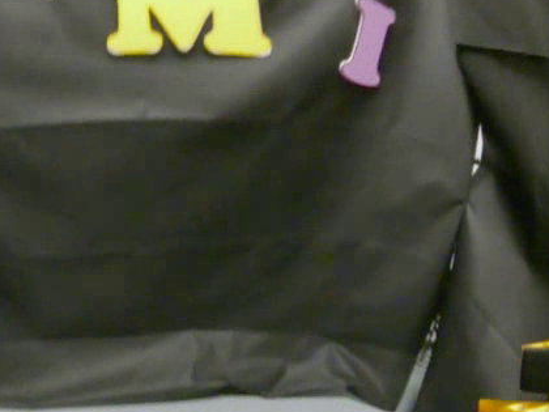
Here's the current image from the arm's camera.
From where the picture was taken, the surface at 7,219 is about 68 cm away.
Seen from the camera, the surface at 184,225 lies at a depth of 84 cm.
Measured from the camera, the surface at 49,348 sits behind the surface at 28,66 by 20 cm.
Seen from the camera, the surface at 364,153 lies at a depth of 88 cm.
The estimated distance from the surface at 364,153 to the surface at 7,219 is 74 cm.
